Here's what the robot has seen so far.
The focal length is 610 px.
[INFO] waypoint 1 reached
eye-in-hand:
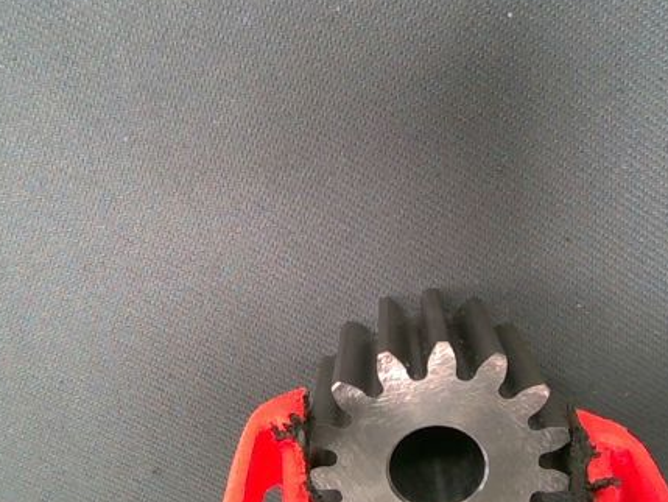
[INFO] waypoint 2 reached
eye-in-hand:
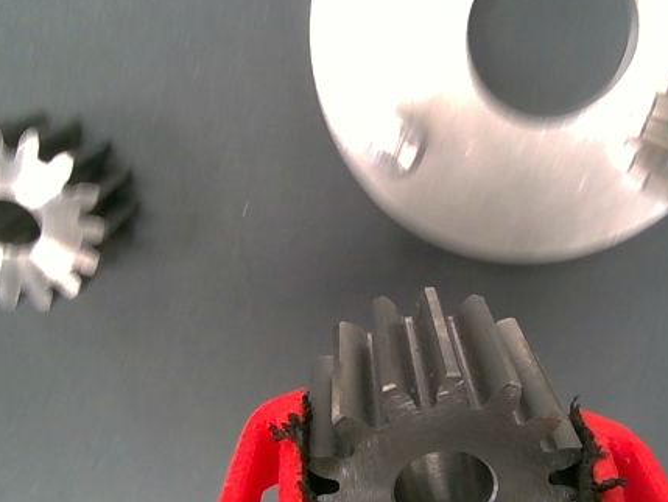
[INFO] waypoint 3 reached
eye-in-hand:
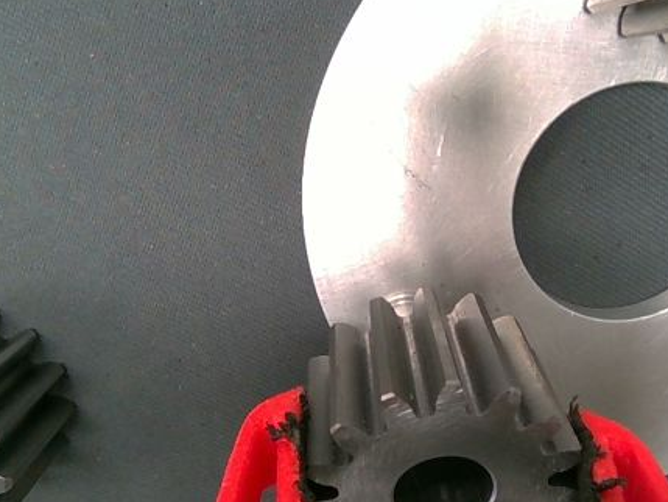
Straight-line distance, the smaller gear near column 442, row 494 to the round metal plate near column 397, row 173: 64 mm.
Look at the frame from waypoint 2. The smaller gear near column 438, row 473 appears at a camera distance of 92 mm.
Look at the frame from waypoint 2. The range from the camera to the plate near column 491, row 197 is 194 mm.
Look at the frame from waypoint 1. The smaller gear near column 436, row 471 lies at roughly 92 mm from the camera.
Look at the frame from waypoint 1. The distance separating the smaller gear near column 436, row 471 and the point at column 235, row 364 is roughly 45 mm.
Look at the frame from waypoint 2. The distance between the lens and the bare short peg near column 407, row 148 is 186 mm.
